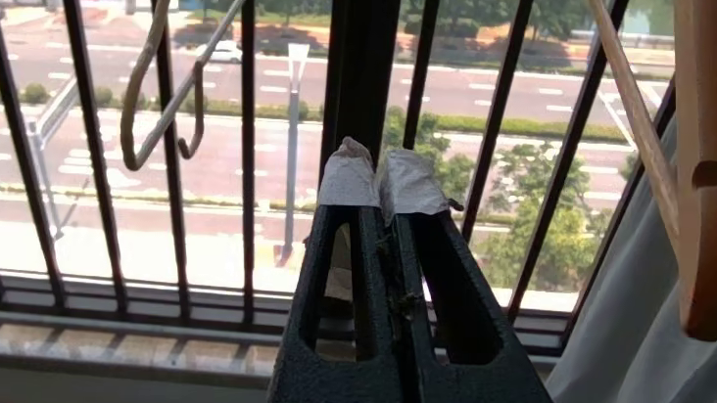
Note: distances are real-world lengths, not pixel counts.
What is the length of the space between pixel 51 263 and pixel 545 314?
3.271ft

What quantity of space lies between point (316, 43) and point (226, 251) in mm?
488

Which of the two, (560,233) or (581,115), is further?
(560,233)

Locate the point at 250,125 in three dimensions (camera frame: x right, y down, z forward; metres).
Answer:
(-0.176, -0.124, 1.024)

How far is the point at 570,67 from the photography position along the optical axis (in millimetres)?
952

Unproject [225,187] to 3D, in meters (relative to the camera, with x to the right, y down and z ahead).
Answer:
(-0.237, -0.027, 1.128)

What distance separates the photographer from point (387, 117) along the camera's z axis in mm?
1033

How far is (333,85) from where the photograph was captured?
0.973 metres

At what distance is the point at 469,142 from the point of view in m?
1.045

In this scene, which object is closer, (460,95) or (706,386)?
(706,386)

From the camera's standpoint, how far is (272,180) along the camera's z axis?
112.7 centimetres

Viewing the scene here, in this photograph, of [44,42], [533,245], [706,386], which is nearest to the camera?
[706,386]

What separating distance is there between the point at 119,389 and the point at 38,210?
0.433 metres

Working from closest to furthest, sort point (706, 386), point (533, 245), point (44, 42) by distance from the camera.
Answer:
point (706, 386) → point (44, 42) → point (533, 245)

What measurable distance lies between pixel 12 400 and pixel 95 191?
58.7 cm

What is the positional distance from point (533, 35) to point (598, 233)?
0.447 metres

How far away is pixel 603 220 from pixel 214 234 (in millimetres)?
720

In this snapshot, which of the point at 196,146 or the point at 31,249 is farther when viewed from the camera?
the point at 31,249

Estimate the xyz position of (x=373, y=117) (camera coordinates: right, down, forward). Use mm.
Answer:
(24, -134, 1010)

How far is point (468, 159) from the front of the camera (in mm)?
1071

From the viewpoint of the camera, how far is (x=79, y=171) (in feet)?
3.615

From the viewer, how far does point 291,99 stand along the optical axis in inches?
39.92

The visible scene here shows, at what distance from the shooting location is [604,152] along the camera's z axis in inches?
41.94
